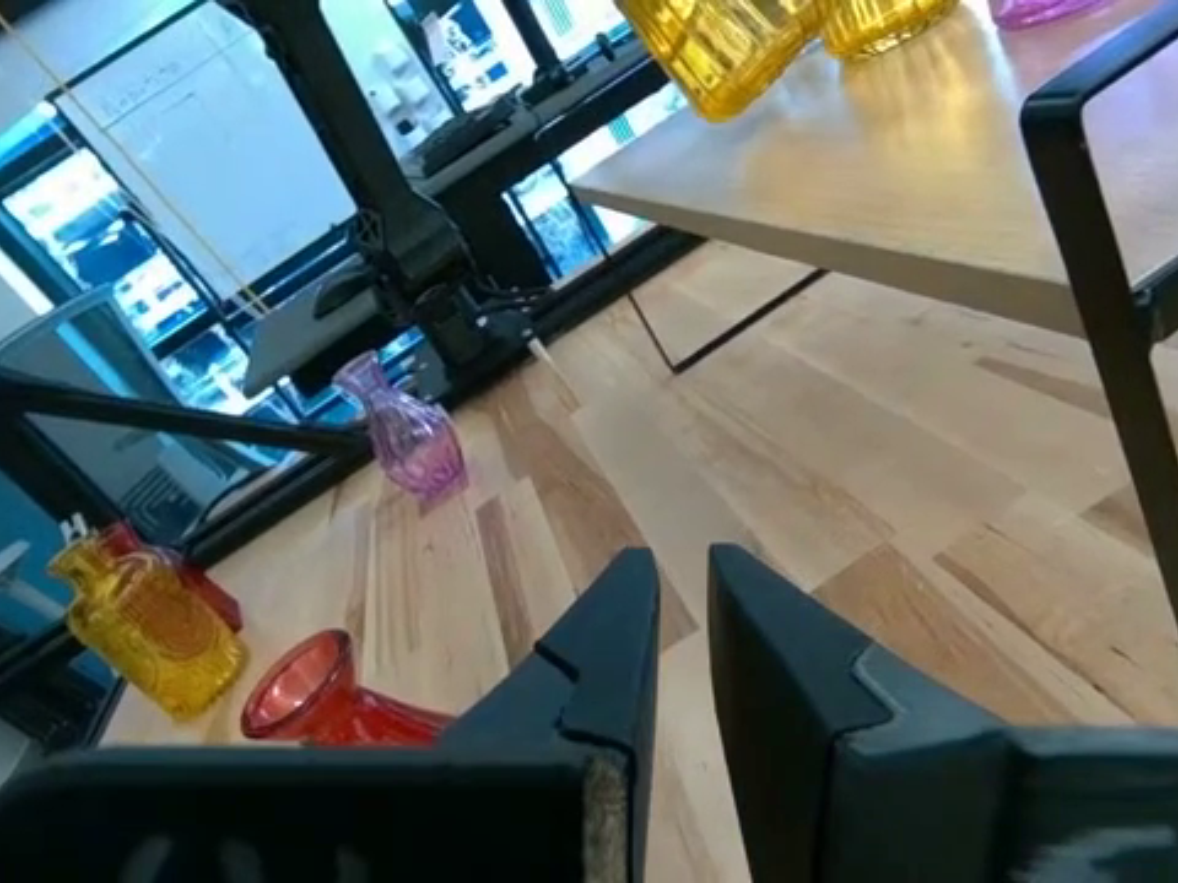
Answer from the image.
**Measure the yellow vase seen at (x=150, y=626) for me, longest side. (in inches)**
approximately 5.1 inches

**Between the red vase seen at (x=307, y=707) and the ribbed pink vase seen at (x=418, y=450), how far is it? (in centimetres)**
approximately 34.4 centimetres

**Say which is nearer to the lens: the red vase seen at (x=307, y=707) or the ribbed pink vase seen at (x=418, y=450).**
the red vase

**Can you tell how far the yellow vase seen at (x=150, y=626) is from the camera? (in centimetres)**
approximately 50.1 centimetres

